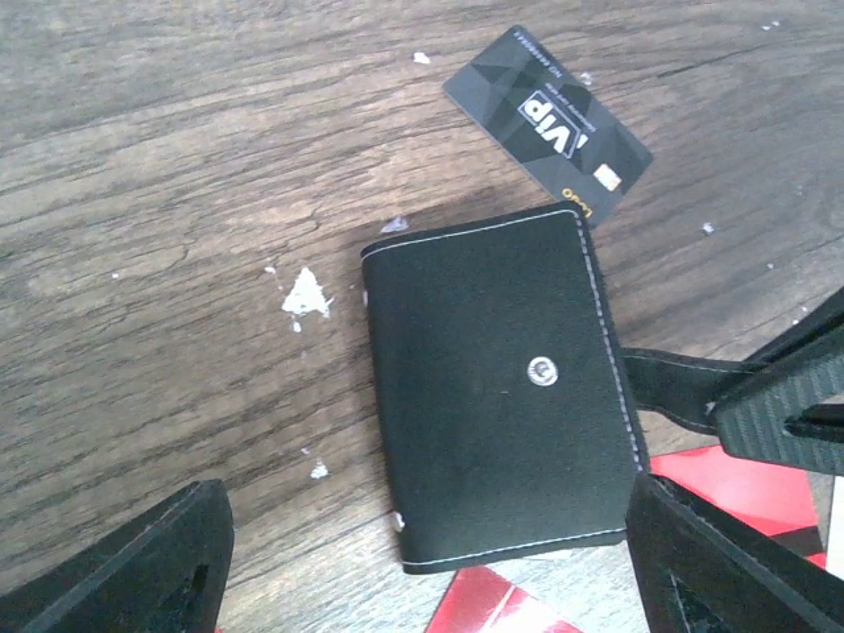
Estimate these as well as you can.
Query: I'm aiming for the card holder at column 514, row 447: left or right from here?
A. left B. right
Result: B
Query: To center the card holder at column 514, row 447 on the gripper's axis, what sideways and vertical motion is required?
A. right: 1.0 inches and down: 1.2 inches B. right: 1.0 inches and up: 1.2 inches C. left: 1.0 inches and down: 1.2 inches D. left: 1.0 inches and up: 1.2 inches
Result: A
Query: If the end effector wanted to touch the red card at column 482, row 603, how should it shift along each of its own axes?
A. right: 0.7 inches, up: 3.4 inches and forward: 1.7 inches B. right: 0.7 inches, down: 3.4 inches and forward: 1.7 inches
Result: B
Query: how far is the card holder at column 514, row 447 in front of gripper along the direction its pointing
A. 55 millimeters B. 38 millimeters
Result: A
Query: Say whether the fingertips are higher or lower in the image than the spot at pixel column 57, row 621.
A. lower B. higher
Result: B
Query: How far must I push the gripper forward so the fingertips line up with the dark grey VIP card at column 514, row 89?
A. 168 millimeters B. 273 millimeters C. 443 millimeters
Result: A
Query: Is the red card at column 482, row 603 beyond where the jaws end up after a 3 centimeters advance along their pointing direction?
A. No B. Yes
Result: B
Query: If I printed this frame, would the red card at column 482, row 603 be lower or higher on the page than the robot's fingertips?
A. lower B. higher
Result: A
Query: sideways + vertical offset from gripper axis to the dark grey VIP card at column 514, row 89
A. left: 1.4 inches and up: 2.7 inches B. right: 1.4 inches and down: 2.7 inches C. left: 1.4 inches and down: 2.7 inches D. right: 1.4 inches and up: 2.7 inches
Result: D
